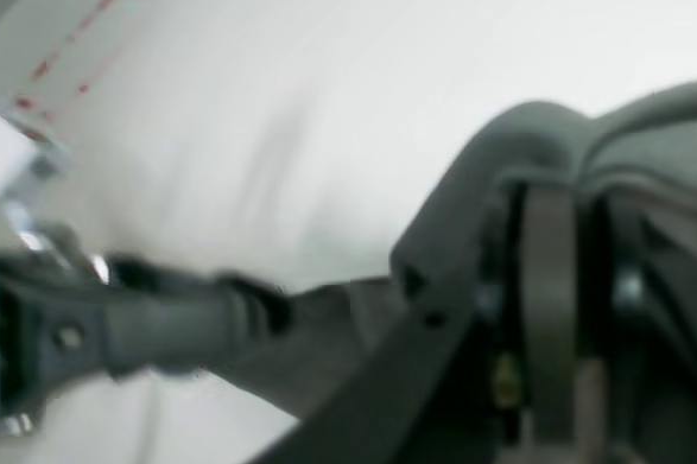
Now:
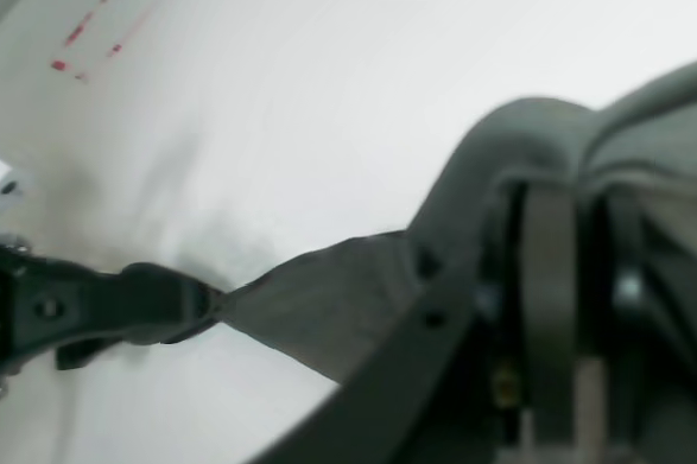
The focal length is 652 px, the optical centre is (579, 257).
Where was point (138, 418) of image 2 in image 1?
[110, 461]
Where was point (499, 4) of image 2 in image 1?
[466, 53]
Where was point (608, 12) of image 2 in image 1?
[570, 64]
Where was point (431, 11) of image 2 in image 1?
[401, 59]
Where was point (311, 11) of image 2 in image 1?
[282, 56]
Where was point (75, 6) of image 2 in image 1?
[40, 46]
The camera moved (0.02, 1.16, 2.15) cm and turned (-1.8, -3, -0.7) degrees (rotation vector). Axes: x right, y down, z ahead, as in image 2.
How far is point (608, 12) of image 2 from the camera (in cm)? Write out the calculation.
In image 1: (570, 64)
Lens distortion: small
With the camera's turn undone = (570, 64) rotated by (1.8, 3, 0.7) degrees = (607, 41)
Disparity in y = 41 - 12 = 29 px
Pixels from centre = 41 - 257 = -216 px
Depth = (focal length * move down - pixels from centre * move ahead) / disparity = (652 * 1.16 - (-216) * 2.15) / 29 = (756.32 - (-464.4)) / 29 = 1220.72 / 29 = 42.1 cm
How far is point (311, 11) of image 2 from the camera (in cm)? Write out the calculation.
In image 1: (282, 56)
Lens distortion: small
With the camera's turn undone = (282, 56) rotated by (1.8, 3, 0.7) degrees = (322, 35)
Disparity in y = 35 - 11 = 24 px
Pixels from centre = 35 - 257 = -222 px
Depth = (focal length * move down - pixels from centre * move ahead) / disparity = (652 * 1.16 - (-222) * 2.15) / 24 = (756.32 - (-477.3)) / 24 = 1233.62 / 24 = 51.4 cm
